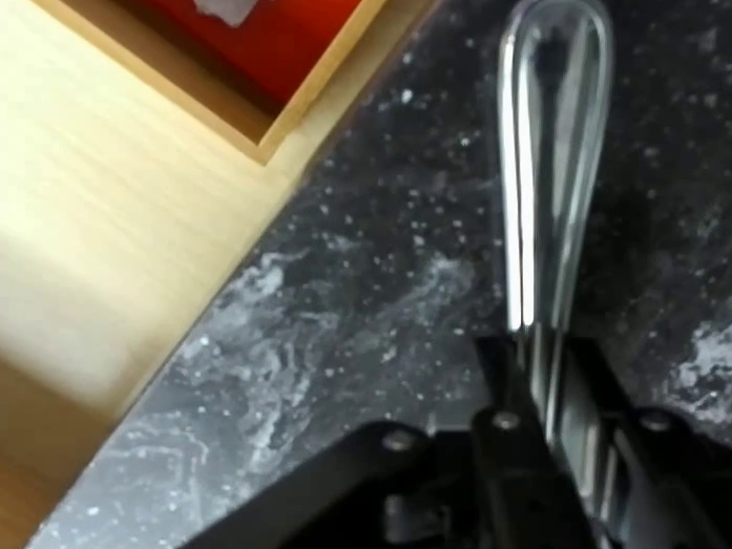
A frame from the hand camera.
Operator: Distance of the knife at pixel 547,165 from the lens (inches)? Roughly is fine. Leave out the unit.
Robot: 6
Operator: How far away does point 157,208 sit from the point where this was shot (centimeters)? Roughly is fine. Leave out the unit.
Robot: 32
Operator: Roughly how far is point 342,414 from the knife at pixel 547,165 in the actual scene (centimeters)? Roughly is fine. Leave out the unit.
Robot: 7
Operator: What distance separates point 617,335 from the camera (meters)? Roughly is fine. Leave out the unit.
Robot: 0.17
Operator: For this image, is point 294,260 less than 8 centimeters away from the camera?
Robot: No.
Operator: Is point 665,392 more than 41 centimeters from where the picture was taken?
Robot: No.
